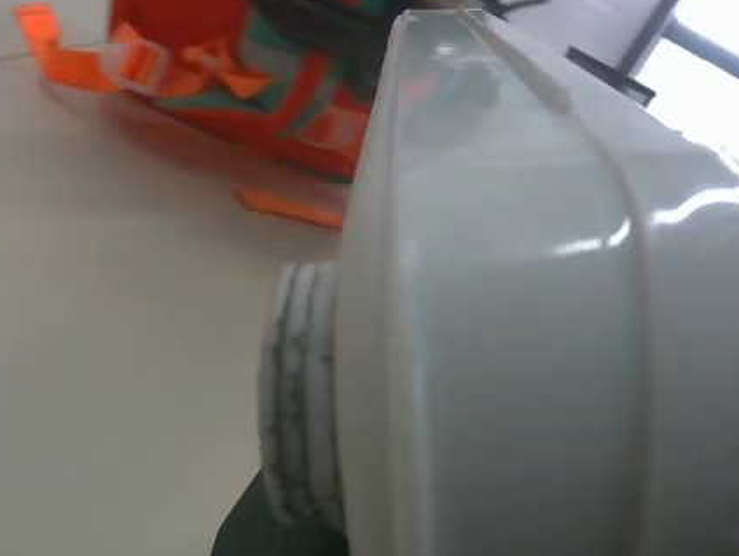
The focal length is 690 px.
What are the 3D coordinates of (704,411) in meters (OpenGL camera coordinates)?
(0.026, -0.010, -0.051)

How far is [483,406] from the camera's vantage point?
5.0 centimetres

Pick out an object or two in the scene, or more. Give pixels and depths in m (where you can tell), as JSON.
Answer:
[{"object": "box", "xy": [573, 392], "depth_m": 0.051}, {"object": "backpack", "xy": [276, 27]}]

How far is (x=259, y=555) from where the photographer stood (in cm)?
6.2

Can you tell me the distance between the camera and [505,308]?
0.05 m

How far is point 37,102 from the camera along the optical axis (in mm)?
350

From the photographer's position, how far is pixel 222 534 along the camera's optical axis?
6.6 centimetres

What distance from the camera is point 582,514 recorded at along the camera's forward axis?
51 millimetres

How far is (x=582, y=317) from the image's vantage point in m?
0.05

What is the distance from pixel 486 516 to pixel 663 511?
0.045ft

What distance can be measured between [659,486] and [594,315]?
1.4 cm

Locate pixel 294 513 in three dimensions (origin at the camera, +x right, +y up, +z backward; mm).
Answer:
(-6, -20, -58)

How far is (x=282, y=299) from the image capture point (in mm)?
62
